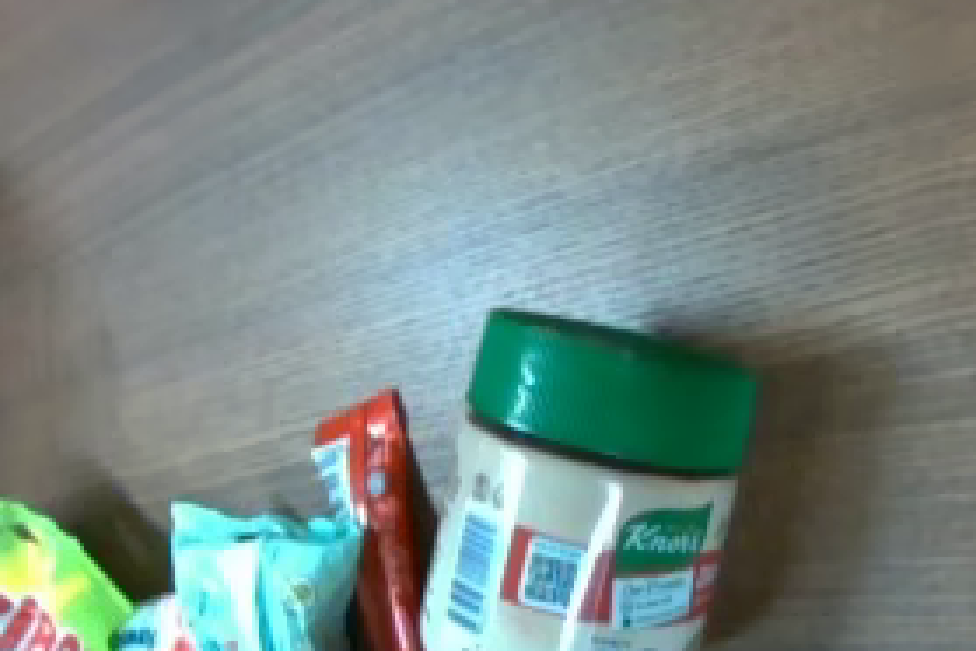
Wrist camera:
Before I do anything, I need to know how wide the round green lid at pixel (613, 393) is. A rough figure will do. It's about 0.03 m across.
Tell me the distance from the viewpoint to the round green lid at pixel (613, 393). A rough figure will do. Maybe 0.24 m.
